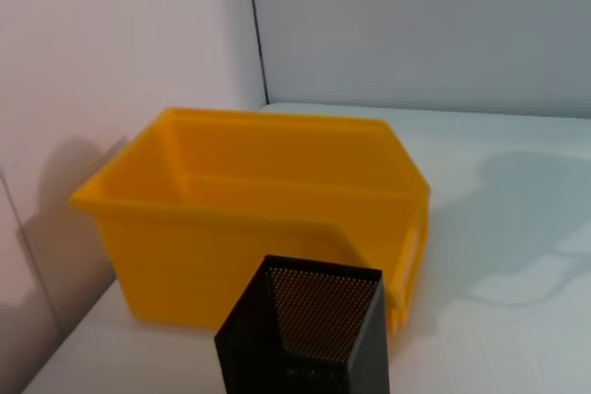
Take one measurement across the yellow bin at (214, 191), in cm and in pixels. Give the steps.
Physical span: about 24.0 cm
Edge pixels: (93, 213), (425, 230)
Span in the image = sqrt((425 - 93)^2 + (230 - 213)^2) = 332 px
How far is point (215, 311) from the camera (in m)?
0.499
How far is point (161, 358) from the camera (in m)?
0.495
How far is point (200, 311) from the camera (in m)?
0.504
